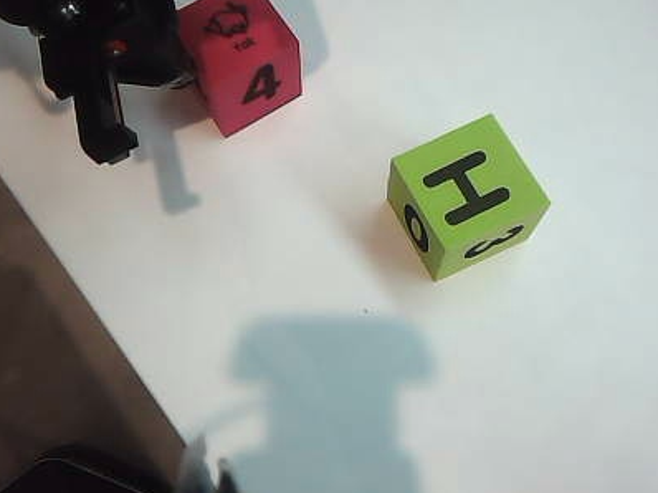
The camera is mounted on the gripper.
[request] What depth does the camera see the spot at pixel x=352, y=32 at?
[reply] About 42.0 cm
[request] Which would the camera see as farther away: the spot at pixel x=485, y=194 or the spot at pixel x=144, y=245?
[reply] The spot at pixel x=144, y=245
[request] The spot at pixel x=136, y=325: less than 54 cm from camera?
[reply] Yes
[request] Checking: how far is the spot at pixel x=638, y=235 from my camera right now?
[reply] About 37.7 cm
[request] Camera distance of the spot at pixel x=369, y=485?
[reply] About 34.6 cm
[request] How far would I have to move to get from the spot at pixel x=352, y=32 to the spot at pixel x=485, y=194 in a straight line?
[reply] About 14.1 cm
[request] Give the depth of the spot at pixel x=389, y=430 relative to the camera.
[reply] About 35.3 cm
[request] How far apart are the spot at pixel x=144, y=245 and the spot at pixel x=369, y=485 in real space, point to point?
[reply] About 16.0 cm
